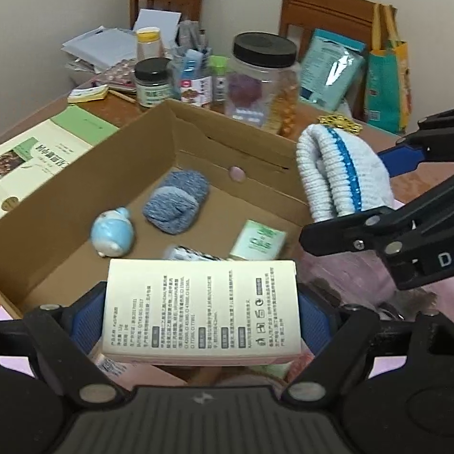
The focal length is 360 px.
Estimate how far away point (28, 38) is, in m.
1.11
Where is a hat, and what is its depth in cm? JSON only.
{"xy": [340, 180], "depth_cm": 16.6}
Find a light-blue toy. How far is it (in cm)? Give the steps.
Location: (111, 237)
Endpoints: (90, 239), (134, 229)
Apparent size = sqrt((134 - 90)^2 + (239 - 229)^2) = 45 px
True size ≈ 4.8 cm
Depth = focal length * true size / apparent size = 360 * 4.8 / 45 = 38.4 cm
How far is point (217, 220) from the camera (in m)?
0.41
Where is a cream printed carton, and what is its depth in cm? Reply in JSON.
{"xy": [202, 311], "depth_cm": 12.8}
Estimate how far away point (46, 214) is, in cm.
32.4
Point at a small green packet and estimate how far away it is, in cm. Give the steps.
Location: (259, 239)
Endpoints: (237, 238), (279, 252)
Apparent size = sqrt((279 - 237)^2 + (252 - 238)^2) = 44 px
True size ≈ 4.7 cm
Depth = focal length * true size / apparent size = 360 * 4.7 / 44 = 38.5 cm
